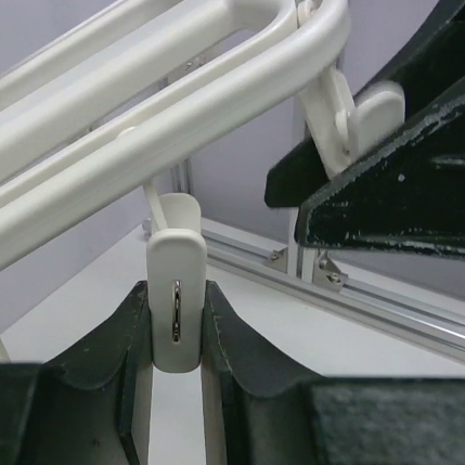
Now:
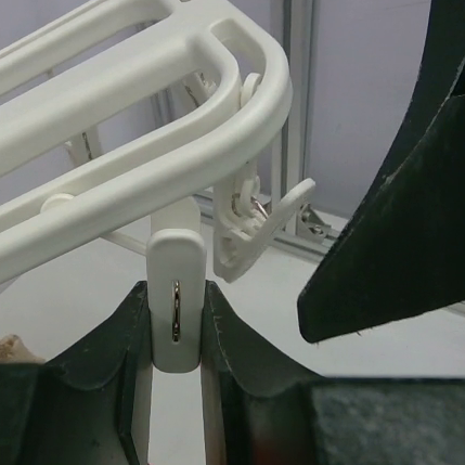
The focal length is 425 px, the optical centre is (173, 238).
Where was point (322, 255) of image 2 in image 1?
[339, 304]
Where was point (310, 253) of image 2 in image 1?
[327, 301]
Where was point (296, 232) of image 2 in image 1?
[312, 280]
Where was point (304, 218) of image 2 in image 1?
[321, 265]
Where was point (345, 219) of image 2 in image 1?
[361, 269]
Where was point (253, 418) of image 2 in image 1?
on the gripper
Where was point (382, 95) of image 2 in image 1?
hidden
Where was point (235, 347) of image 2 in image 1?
on the gripper
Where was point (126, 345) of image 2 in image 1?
on the gripper
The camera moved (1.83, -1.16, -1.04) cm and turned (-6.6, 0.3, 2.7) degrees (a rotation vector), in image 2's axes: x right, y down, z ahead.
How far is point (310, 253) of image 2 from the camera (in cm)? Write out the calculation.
In image 1: (327, 301)
Lens distortion: small
With the camera's turn undone = (327, 301) rotated by (6.6, -0.3, -2.7) degrees = (325, 244)
Parallax in x = 325 − 310 = 15 px
Pixels from centre = 325 − 173 = 152 px
Depth = (focal length × move right − pixels from centre × move ahead) ÷ parallax = (425 × 1.83 − 152 × (-1.04)) ÷ 15 = (777.75 − (-158.08)) ÷ 15 = 935.83 ÷ 15 = 62.4 cm
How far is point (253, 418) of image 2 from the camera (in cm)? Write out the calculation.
In image 1: it moves with the camera, so can't triangulate
Estimated depth ≈ 4.7 cm
